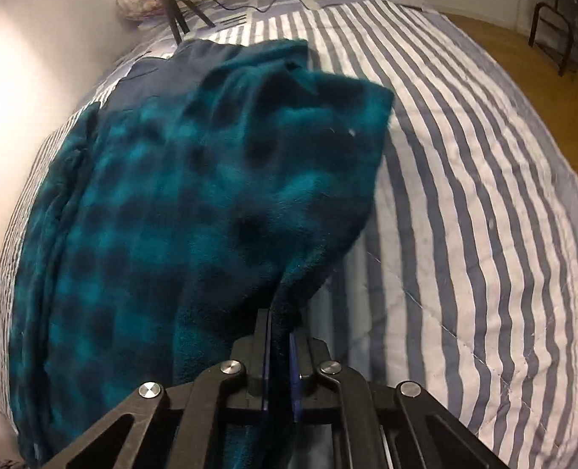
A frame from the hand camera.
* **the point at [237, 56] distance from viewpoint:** 26.4 cm.
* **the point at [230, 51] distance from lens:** 28.2 cm.
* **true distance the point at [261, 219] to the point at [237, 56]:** 24.8 cm.
